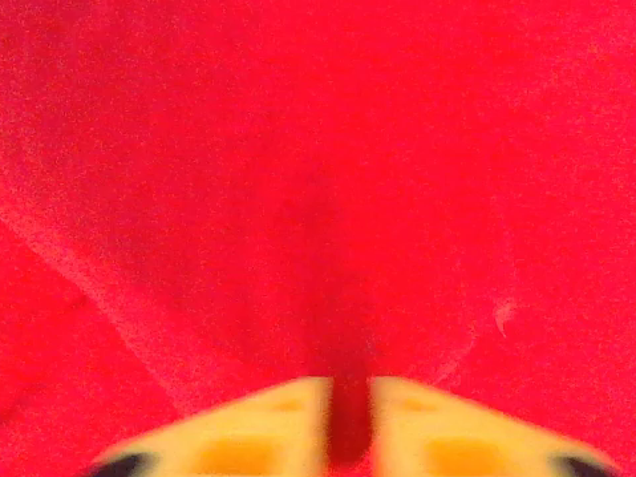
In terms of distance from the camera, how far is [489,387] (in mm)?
152

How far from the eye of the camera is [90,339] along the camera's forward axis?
16.1 centimetres

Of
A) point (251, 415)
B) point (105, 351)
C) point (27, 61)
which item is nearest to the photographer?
point (251, 415)

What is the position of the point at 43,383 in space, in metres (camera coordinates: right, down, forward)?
(-0.083, 0.043, 0.163)

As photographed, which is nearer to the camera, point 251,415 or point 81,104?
point 251,415

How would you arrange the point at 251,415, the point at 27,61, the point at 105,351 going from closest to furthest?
the point at 251,415
the point at 27,61
the point at 105,351

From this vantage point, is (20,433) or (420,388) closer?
(420,388)

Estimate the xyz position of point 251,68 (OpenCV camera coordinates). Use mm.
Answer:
(-17, -44, 132)

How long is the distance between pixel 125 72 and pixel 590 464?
0.425ft

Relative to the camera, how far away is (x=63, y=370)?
0.163m

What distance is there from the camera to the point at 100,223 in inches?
5.53

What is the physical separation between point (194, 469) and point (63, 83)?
0.108m

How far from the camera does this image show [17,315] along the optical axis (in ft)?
0.517

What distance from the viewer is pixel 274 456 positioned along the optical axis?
0.223 ft

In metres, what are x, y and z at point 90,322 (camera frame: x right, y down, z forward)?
(-0.067, 0.025, 0.160)

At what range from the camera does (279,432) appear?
7.2cm

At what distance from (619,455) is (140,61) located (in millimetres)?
181

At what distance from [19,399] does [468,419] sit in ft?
0.475

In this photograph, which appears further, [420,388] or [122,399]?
[122,399]

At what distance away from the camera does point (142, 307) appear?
145mm

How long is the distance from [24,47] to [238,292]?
0.083 metres

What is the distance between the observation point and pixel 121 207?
0.139 m

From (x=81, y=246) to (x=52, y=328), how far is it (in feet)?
0.109
